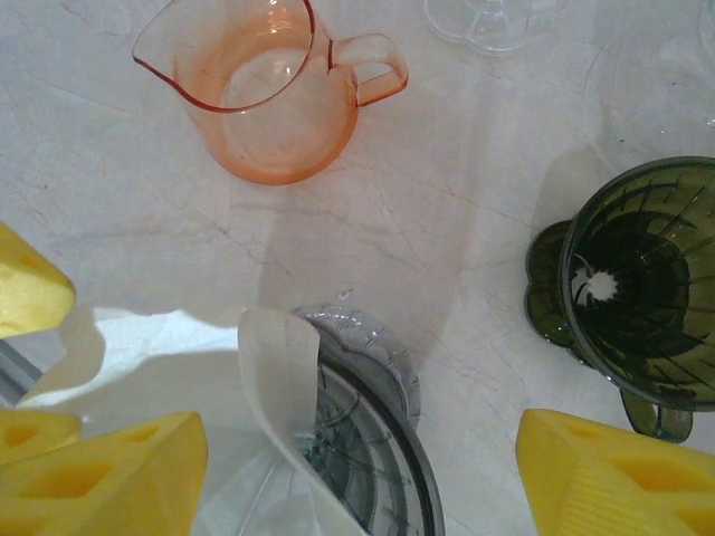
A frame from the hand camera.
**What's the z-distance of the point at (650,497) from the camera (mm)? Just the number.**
59

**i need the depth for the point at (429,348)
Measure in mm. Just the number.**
270

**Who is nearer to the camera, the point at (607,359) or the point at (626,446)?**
point at (626,446)

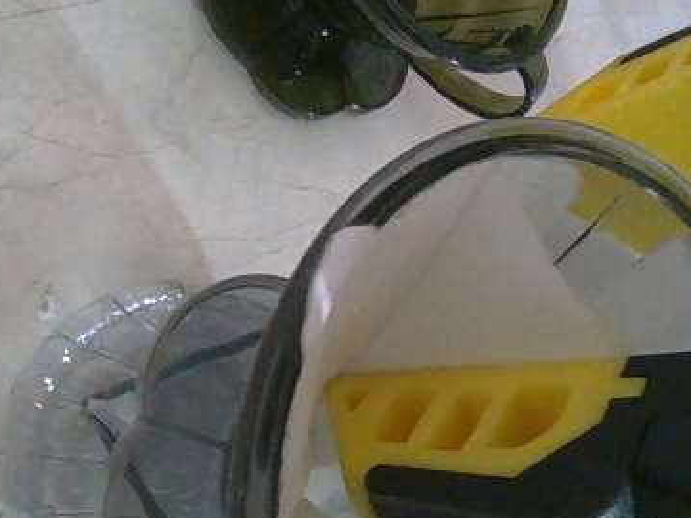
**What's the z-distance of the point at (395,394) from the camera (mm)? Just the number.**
116

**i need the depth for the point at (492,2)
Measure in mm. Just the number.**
272

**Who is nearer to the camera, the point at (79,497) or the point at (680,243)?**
point at (680,243)

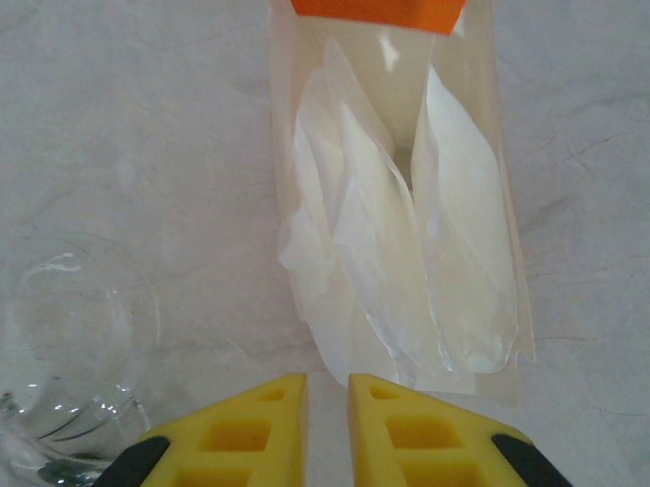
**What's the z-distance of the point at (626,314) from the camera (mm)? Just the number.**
191

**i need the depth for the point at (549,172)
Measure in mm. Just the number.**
206

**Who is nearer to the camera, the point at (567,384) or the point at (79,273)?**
point at (567,384)

